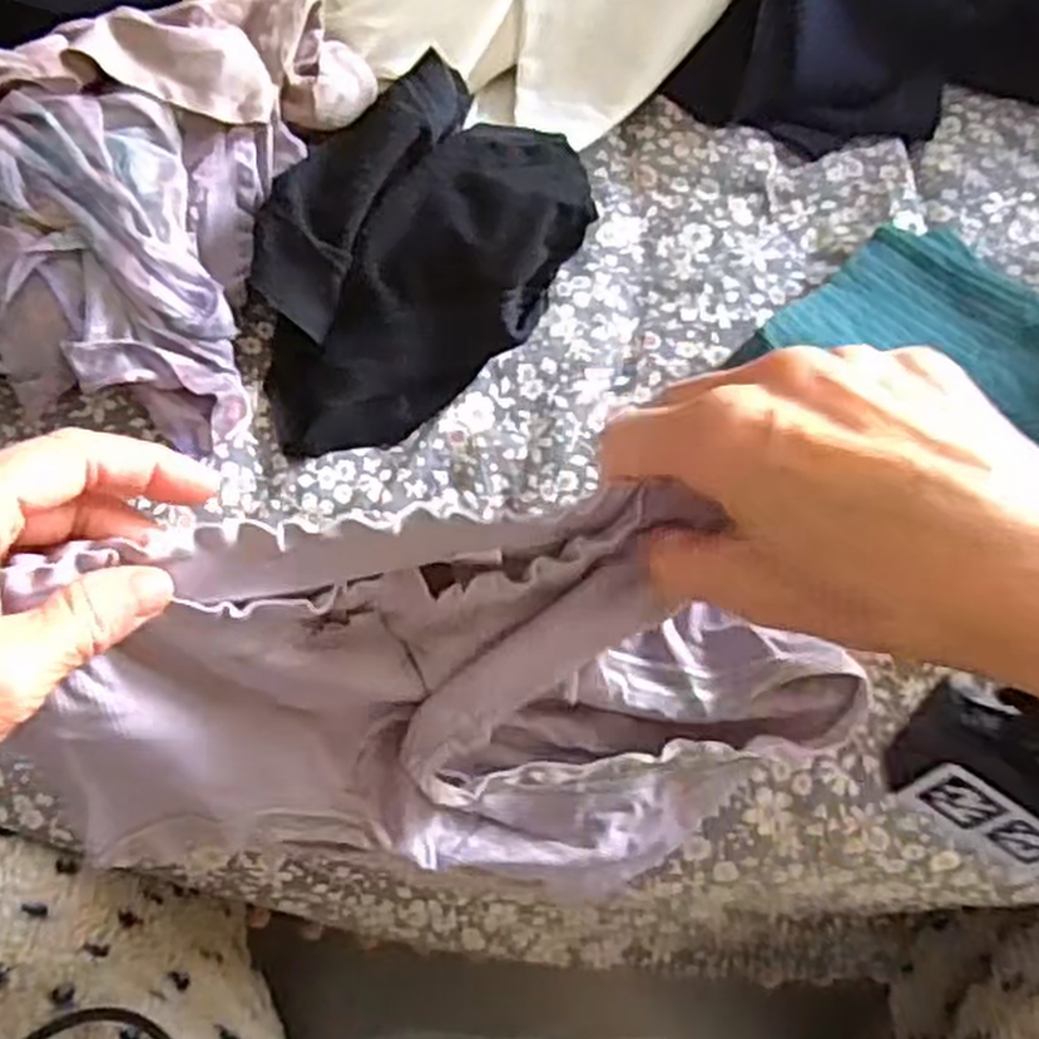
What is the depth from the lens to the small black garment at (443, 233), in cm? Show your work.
Edge pixels: (275, 433), (583, 162)
Actual span across the view: about 18.2 cm
Apparent span = sqrt((583 - 275)^2 + (433 - 162)^2) = 410 px
Focal length: about 1000 px
Distance = focal length * actual span / apparent span = 1000 * 18.2 / 410 = 44.4 cm
